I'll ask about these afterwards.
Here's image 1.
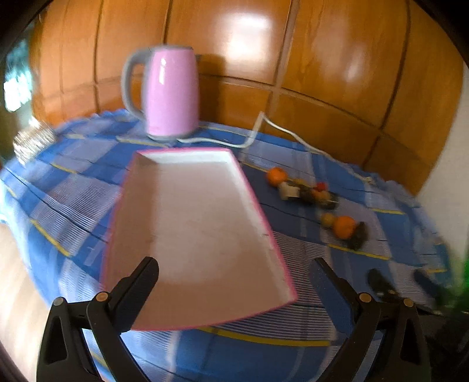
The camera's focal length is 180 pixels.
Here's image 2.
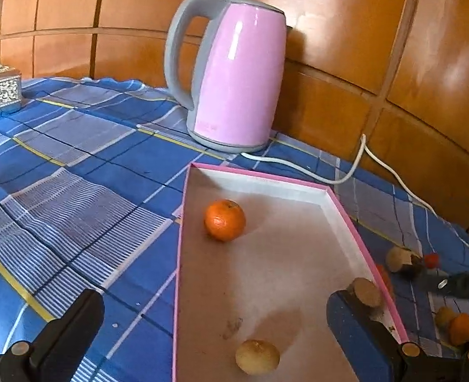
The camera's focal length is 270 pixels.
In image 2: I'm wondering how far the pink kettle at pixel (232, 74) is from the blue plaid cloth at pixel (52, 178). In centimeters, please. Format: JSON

{"answer_cm": 28.3}

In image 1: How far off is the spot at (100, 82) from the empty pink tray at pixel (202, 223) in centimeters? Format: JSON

{"answer_cm": 81.0}

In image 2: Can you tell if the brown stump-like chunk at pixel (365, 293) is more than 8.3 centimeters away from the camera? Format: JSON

{"answer": true}

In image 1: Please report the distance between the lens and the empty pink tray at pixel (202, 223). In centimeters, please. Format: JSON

{"answer_cm": 24.2}

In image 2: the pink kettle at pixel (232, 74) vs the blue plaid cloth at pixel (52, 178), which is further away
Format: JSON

{"answer": "pink kettle"}

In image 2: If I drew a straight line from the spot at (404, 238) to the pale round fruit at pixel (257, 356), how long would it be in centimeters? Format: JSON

{"answer_cm": 34.3}

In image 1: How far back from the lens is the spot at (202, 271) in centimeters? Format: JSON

{"answer_cm": 19.2}

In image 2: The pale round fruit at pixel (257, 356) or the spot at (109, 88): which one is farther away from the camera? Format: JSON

{"answer": "spot at (109, 88)"}

